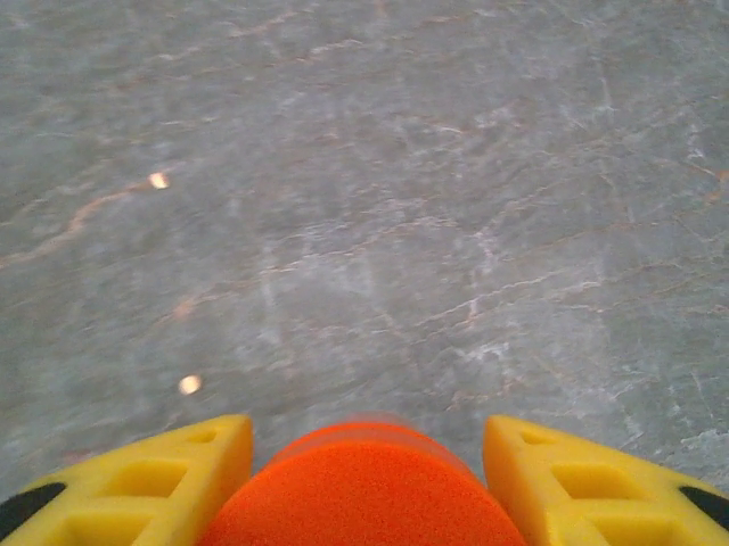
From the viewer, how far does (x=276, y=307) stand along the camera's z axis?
29.9 cm

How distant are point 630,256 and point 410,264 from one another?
13.5cm

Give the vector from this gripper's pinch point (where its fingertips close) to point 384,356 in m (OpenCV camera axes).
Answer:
(0.009, 0.020, 0.190)

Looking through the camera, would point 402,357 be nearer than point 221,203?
Yes

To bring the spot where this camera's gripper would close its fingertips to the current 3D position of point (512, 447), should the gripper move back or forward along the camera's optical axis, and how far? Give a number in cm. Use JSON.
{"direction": "back", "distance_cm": 1.7}

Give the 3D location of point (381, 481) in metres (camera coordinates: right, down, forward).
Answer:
(0.002, 0.032, 0.067)

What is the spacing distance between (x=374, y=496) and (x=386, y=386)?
0.22m

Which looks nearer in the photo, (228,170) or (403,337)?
(403,337)

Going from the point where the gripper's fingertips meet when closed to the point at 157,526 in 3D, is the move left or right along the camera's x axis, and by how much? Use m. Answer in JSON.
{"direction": "left", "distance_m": 0.026}

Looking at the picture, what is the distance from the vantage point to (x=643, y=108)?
287 mm

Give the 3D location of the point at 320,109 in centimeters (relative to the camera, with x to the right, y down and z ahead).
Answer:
(-3.5, -11.5, 31.9)

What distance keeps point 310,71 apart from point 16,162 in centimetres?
24.5

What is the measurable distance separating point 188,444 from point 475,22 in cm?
33.2

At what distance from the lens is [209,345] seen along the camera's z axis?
0.988ft

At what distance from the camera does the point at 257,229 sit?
1.019 ft

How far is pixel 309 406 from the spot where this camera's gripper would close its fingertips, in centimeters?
20.2

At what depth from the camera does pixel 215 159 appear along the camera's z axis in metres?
0.32

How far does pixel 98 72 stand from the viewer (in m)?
0.35

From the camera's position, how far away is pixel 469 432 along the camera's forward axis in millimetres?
268

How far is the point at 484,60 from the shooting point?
0.31 metres

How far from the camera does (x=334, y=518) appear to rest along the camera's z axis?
65mm

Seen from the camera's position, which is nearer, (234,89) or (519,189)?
(519,189)

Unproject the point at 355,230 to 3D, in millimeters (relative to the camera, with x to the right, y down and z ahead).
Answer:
(-9, -26, 300)

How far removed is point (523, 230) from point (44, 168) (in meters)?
0.36
